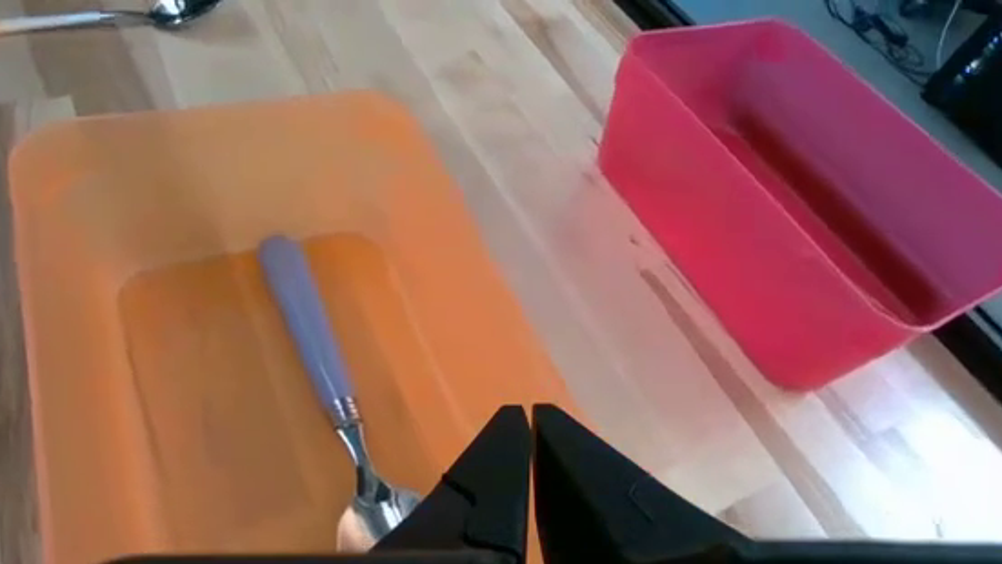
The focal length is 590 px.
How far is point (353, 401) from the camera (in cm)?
21.5
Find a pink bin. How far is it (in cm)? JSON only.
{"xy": [837, 237], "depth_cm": 33.3}
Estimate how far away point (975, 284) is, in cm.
28.4
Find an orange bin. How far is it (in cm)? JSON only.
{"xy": [195, 463], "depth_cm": 19.9}
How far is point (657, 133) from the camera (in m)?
0.277
